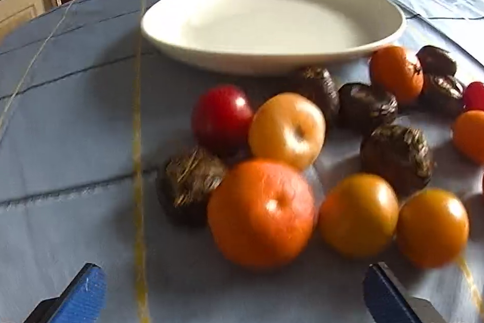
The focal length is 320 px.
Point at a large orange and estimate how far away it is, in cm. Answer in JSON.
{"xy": [262, 208], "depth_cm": 11.8}
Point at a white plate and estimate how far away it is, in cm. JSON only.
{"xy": [254, 23], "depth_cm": 30.2}
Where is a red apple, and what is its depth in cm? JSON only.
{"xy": [222, 113], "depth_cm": 17.2}
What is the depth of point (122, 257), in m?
0.15
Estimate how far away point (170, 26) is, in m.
0.30
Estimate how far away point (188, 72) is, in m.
0.26
